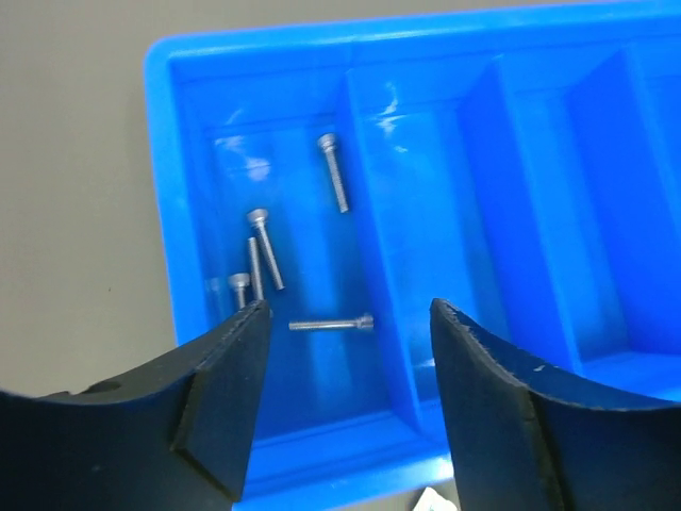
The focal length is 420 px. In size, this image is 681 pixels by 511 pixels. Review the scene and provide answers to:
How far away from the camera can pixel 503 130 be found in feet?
0.741

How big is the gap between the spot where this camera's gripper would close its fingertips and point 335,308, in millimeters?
98

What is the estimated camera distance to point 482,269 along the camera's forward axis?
0.856 ft

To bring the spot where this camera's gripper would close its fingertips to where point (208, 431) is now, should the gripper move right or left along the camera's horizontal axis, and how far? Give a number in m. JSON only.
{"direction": "left", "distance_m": 0.031}

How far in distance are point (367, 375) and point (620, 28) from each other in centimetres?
23.5

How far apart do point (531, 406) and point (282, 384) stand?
0.615 feet

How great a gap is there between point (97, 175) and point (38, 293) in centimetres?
7.4

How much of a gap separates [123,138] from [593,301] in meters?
0.311

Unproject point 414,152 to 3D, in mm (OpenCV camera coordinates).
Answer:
(44, -66, 266)

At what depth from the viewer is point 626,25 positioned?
218 millimetres

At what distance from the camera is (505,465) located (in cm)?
7.8

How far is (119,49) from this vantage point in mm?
255

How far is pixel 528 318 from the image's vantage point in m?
0.235

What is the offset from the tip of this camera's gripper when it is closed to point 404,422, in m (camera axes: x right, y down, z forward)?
(0.029, 0.065, 0.061)

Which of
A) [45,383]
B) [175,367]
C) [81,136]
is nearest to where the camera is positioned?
[175,367]

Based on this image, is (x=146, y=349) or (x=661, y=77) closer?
(x=146, y=349)

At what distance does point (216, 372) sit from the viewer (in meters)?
0.094

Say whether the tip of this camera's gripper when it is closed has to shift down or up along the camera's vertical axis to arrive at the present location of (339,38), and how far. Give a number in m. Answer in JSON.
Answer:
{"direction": "up", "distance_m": 0.118}

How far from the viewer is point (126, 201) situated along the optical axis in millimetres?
242

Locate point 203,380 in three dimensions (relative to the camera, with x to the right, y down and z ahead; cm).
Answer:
(-3.0, 2.6, 8.6)

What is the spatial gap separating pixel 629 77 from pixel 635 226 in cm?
8.6

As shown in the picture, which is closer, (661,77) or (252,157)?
(252,157)

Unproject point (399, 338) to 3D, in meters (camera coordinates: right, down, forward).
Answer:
(0.025, 0.038, 0.196)

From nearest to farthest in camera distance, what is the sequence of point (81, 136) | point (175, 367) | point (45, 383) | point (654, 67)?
point (175, 367) → point (45, 383) → point (81, 136) → point (654, 67)

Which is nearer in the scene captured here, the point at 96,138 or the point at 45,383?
the point at 45,383

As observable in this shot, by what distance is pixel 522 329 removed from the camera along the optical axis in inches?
9.51

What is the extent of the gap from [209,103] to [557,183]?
22.3cm
